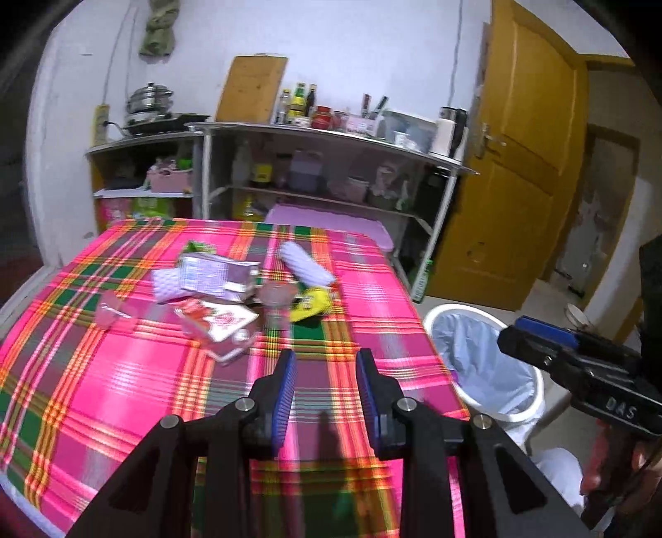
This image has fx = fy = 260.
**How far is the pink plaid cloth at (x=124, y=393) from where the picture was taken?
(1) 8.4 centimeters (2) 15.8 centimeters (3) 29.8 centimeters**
2

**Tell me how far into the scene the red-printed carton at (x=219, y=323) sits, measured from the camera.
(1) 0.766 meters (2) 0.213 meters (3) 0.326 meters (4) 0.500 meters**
2

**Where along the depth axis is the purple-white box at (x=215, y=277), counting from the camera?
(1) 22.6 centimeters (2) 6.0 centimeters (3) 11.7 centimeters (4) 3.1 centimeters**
1

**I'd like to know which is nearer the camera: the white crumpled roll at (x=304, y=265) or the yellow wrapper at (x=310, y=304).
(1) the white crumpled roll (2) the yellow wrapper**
2

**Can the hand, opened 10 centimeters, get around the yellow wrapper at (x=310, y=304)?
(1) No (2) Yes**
2

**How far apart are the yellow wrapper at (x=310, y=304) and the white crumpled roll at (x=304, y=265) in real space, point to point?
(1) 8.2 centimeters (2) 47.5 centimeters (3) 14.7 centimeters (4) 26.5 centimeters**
1

